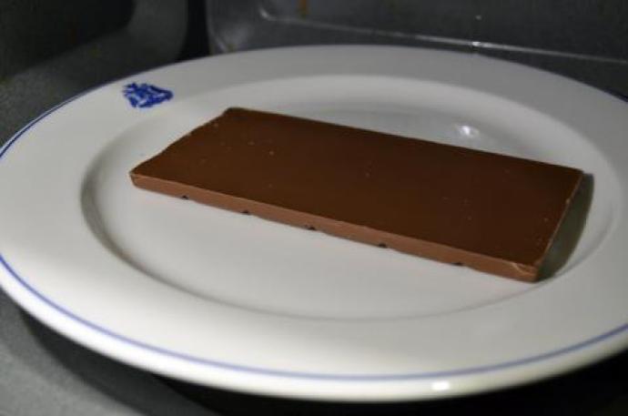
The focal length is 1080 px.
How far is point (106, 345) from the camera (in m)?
0.301
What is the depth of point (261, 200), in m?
0.373
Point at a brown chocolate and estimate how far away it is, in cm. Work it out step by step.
Pixel: (371, 188)
Edge pixels: (142, 163), (561, 218)
Apparent size = √((561 − 142)² + (218 − 163)²) = 423 px
Real size ≈ 14.8 cm
Distance from the camera = focal length × real size / apparent size = 1080 × 14.8 / 423 = 37.8 cm
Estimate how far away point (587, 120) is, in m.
0.419
